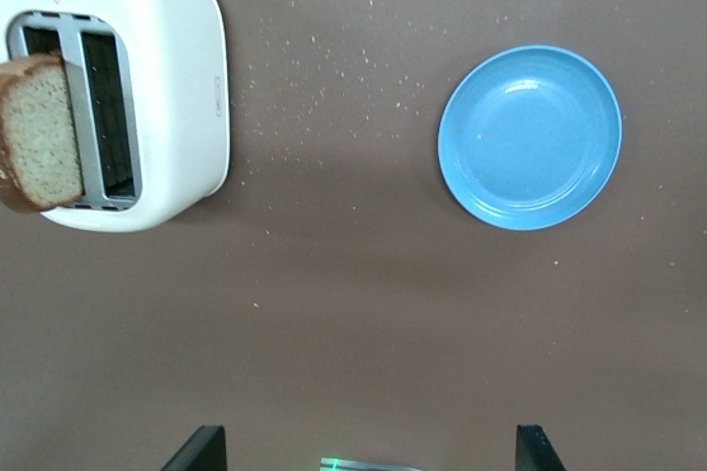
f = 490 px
Would moving the gripper ahead by 10 inches carry its fingertips past the slice?
Yes.
Does the slice have to shift right or left so it's in the horizontal middle of the photo?
Right.
In this photo, which way must the white toaster travel vertically to reach the slice: up or down?
Down.
Going sideways, which direction moves the gripper away from the white toaster: right or left?
Right.
